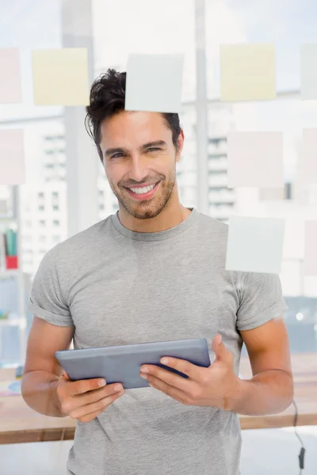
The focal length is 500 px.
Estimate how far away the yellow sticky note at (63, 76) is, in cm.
82.6
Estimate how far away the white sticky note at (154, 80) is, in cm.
80.9
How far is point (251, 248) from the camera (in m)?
0.85
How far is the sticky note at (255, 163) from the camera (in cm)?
86.3
